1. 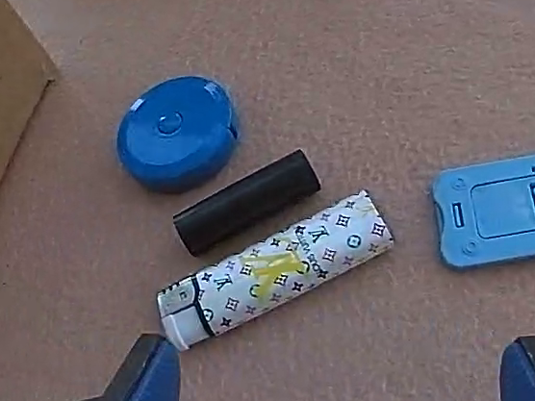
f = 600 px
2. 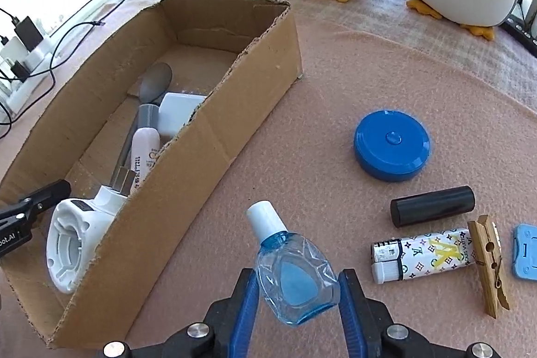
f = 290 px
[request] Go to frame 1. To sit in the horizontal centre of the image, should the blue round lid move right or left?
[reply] right
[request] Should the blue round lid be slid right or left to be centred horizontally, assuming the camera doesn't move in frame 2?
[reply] left
